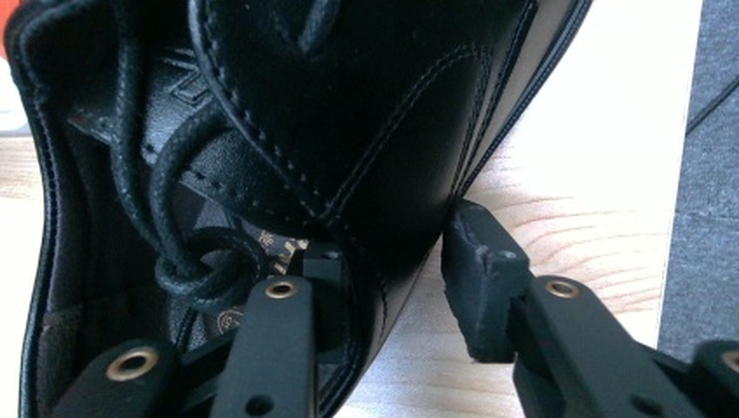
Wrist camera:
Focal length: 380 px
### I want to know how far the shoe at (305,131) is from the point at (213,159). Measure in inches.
0.8

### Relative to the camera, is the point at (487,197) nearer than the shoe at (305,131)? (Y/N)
N

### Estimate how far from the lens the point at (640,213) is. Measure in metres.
0.120

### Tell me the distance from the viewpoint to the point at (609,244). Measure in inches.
4.8

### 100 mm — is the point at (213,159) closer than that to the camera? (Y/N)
Y

